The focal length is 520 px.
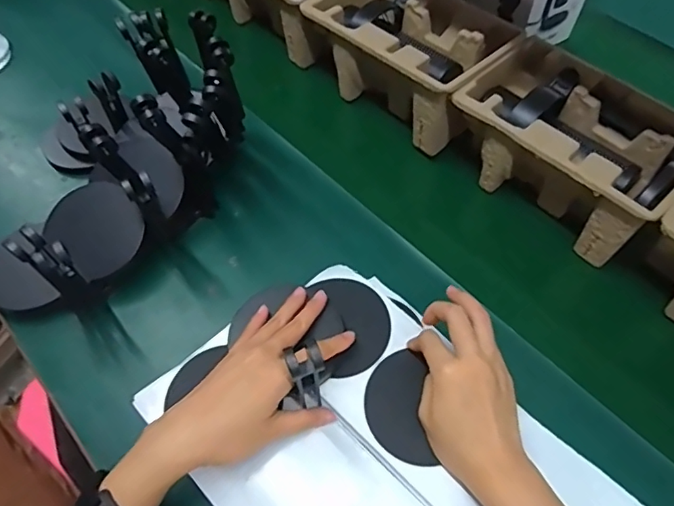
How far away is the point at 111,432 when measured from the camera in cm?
47.5

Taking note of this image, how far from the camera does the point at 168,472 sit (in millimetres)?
355

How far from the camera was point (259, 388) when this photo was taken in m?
0.381

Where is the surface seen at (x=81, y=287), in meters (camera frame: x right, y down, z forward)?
(-0.244, 0.033, 0.505)

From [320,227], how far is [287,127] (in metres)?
0.235

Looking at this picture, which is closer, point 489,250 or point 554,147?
point 554,147

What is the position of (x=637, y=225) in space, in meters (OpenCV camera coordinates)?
(0.269, -0.025, 0.461)

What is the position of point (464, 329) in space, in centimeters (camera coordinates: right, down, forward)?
(9.8, 5.8, 39.7)

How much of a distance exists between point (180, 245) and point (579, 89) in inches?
17.13

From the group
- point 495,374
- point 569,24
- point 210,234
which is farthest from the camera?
point 569,24

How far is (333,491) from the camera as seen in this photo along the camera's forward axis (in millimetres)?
402

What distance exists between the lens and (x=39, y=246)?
430 millimetres

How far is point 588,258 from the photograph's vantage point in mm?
532

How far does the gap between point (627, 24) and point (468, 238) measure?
43.2cm

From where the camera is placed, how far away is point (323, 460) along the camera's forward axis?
0.413 metres

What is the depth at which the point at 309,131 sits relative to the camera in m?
0.721

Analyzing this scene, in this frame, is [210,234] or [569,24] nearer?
[210,234]

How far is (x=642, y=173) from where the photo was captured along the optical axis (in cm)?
51.4

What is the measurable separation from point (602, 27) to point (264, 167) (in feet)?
1.843

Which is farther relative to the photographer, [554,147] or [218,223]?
[218,223]

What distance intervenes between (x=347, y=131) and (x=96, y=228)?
0.337 m

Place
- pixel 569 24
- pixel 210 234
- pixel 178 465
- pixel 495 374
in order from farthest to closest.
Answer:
pixel 569 24
pixel 210 234
pixel 495 374
pixel 178 465

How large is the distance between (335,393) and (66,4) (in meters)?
0.728
